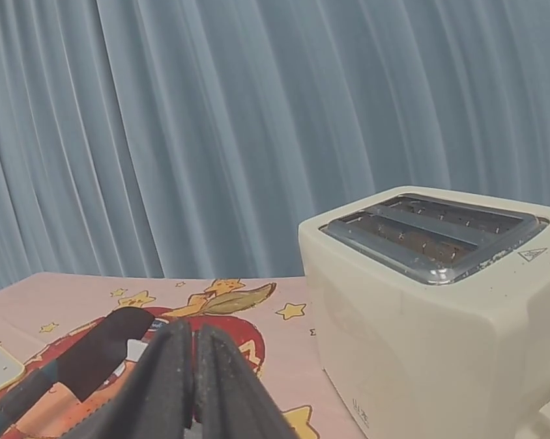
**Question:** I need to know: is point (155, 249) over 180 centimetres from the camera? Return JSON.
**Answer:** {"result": false}

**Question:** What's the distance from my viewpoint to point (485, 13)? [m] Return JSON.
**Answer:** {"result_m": 0.70}

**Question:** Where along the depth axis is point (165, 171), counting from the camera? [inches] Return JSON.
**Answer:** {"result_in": 47}

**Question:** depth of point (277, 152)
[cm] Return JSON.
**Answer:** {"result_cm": 101}

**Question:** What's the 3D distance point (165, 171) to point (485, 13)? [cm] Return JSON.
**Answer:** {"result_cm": 111}

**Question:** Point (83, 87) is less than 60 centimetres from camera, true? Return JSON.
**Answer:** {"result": false}

